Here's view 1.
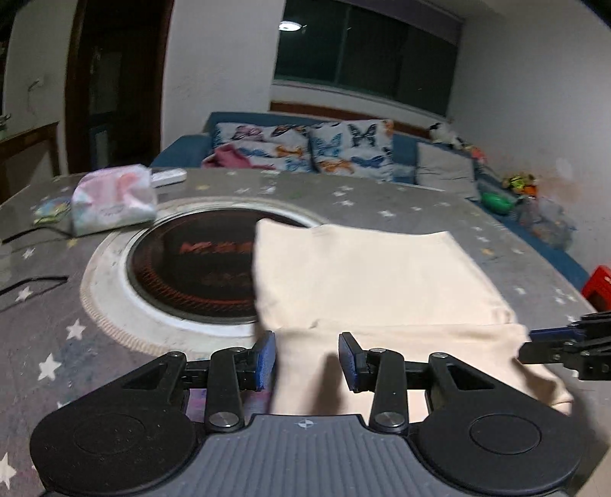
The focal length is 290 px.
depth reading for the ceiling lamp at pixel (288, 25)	1905 millimeters
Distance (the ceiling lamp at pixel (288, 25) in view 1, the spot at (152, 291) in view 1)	2827 millimeters
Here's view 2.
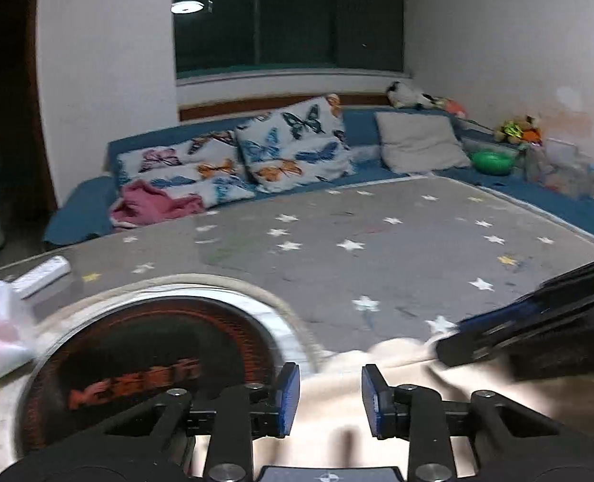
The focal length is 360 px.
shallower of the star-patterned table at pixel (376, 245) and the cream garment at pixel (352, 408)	the cream garment
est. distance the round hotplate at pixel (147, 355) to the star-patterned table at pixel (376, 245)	277 millimeters
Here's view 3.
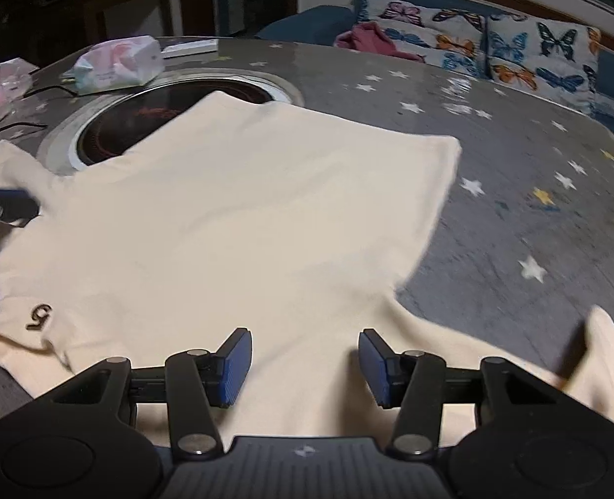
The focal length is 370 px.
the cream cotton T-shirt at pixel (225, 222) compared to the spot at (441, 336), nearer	the spot at (441, 336)
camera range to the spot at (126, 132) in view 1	2704 millimeters
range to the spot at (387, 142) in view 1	1851 millimeters
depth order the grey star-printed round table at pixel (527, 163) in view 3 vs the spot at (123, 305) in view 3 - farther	the grey star-printed round table at pixel (527, 163) in view 3
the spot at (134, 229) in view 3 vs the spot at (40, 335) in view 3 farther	the spot at (134, 229) in view 3
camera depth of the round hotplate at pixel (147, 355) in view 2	264 millimeters
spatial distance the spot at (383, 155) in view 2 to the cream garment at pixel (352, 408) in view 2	2089 millimeters
